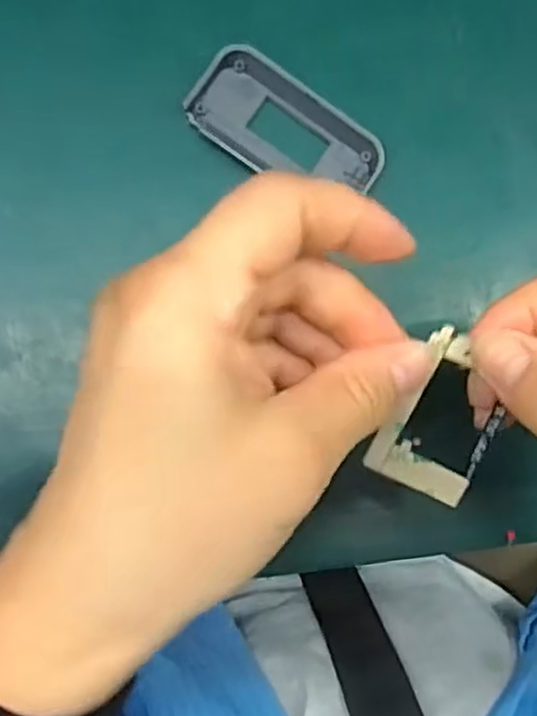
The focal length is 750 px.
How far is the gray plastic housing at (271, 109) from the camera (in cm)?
29.5
